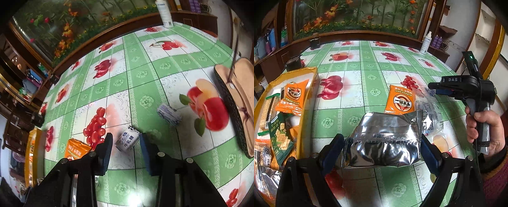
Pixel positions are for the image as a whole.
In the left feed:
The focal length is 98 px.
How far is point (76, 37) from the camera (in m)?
0.825
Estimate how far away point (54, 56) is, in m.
0.945
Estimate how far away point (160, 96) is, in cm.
14.7
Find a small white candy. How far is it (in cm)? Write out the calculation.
Position in the image: (127, 140)
Edges: (119, 150), (136, 129)
Size in the image = √((136 - 119)² + (150 - 129)²) = 27 px
Actual size ≈ 3.5 cm
Distance = focal length × actual size / size in the image = 98 × 3.5 / 27 = 12.7 cm
